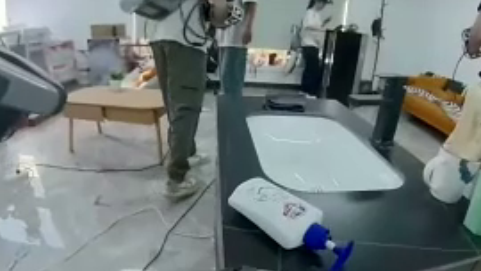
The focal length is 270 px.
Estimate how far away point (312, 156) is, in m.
0.808
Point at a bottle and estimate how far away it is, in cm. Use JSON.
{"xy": [287, 218], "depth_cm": 31.8}
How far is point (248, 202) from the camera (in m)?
0.352
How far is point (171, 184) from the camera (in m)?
1.632
